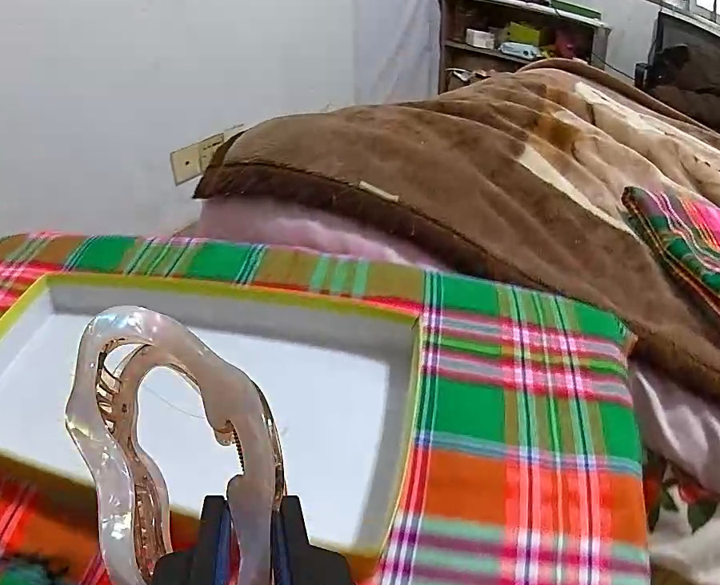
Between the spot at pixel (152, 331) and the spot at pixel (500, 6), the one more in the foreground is the spot at pixel (152, 331).
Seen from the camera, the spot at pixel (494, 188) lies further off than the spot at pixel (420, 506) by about 0.30 meters.
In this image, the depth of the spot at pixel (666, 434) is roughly 0.36 meters.
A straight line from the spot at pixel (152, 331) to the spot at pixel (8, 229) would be 0.96 meters long.
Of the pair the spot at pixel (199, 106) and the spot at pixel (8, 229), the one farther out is the spot at pixel (199, 106).
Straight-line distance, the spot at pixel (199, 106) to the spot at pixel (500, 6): 1.58 meters.
